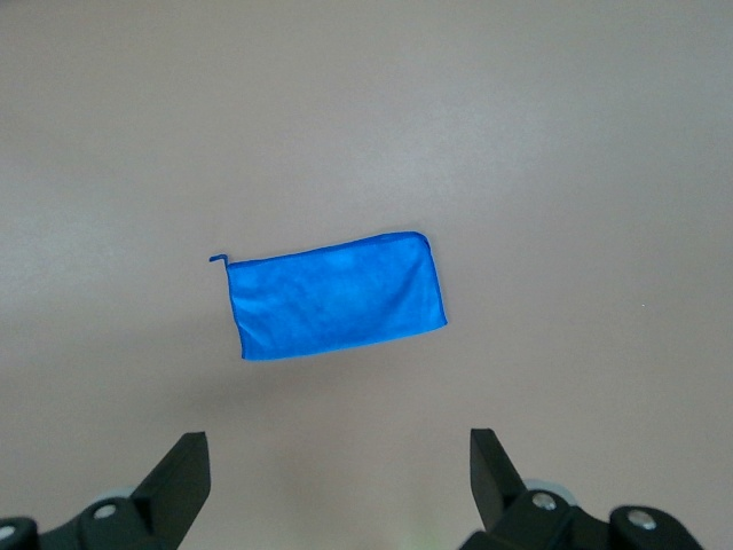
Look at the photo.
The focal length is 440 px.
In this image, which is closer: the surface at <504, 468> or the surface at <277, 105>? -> surface at <504, 468>
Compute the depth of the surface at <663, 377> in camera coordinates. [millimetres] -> 646
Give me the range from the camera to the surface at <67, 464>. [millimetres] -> 677
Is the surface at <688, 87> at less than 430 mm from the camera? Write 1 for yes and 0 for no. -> 0
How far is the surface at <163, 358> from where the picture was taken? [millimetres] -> 654
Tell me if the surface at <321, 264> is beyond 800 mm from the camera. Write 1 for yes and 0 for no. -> 0
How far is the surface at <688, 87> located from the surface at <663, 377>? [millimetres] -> 408
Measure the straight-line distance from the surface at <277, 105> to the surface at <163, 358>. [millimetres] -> 401
